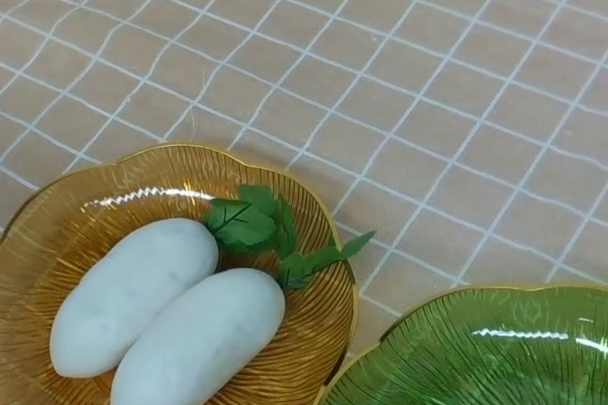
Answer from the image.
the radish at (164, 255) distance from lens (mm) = 520
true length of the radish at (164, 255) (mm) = 120
